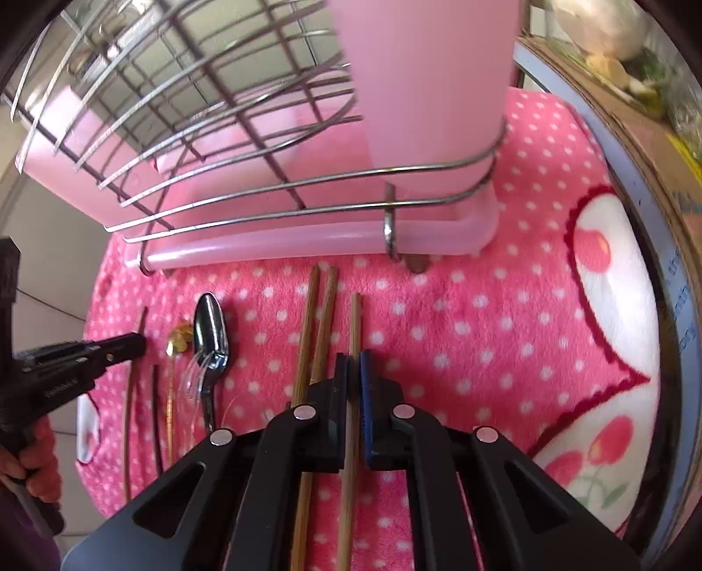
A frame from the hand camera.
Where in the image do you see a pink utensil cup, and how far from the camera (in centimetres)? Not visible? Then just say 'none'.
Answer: [430, 88], 5.7 centimetres
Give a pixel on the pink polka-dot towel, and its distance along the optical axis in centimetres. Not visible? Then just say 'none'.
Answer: [483, 351], 11.5 centimetres
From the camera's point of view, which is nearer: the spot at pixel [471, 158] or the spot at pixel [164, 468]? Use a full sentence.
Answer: Between the spot at pixel [471, 158] and the spot at pixel [164, 468], the one that comes first in depth is the spot at pixel [471, 158].
